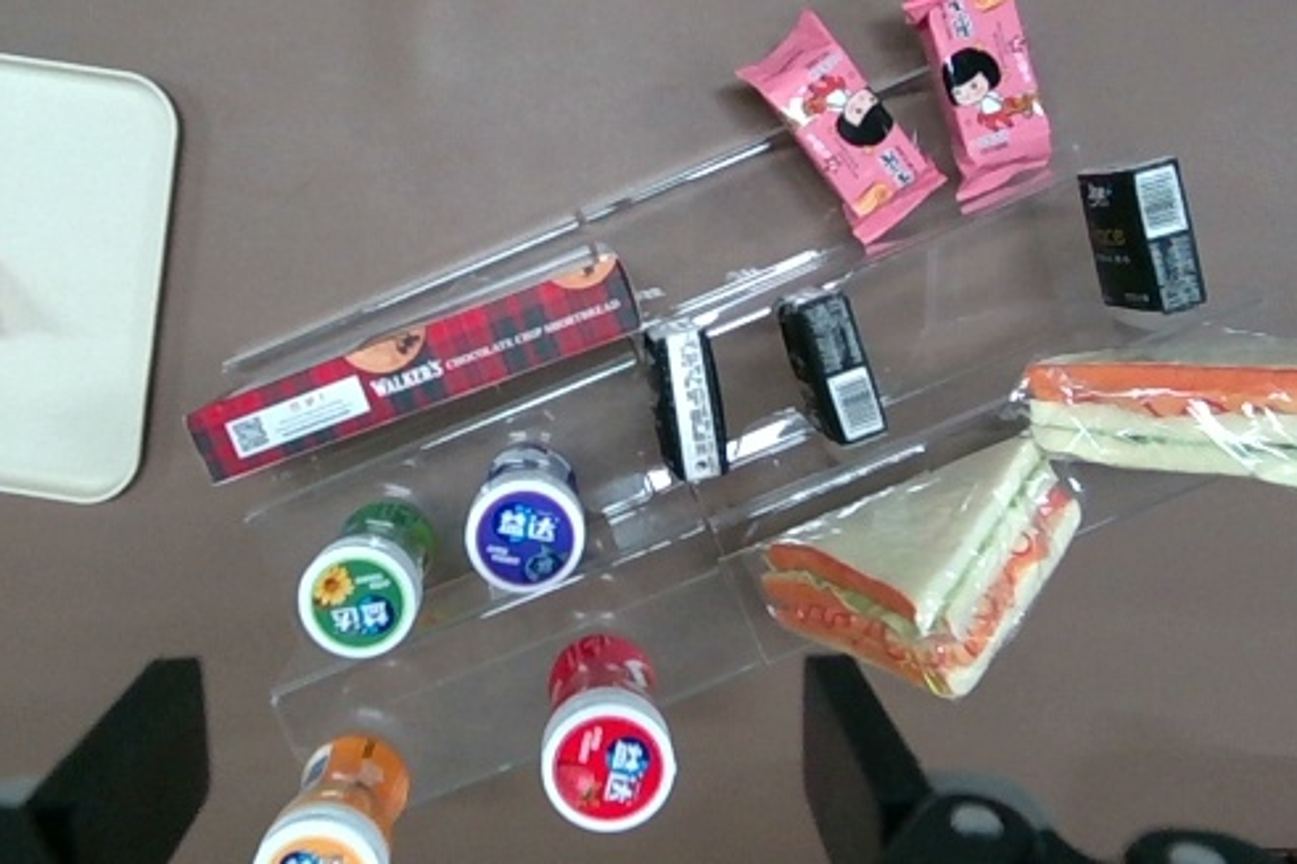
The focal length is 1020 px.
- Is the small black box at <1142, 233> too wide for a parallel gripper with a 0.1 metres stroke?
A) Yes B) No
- B)
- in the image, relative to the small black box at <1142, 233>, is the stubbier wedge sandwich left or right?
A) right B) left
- B)
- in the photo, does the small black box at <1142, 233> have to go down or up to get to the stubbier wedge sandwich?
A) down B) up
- A)
